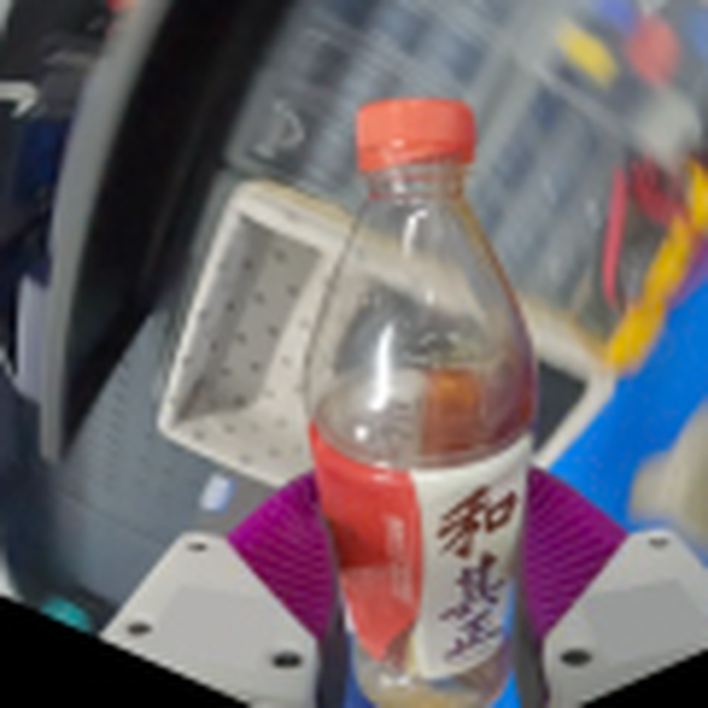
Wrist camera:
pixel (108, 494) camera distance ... 36.6 inches.
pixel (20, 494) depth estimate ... 39.0 inches.
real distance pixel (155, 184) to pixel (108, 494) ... 28.2 inches.
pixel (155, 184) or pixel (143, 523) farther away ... Pixel (143, 523).
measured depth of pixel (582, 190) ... 16.1 inches.
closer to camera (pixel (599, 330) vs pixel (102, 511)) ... Pixel (599, 330).
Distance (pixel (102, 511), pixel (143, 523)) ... 3.9 inches.
